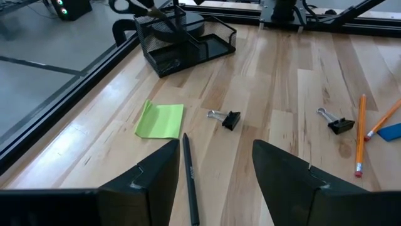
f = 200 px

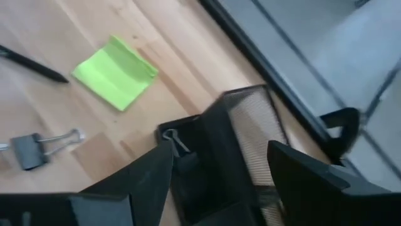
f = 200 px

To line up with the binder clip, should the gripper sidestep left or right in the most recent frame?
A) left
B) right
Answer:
A
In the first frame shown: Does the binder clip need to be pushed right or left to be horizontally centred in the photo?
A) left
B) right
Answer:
A
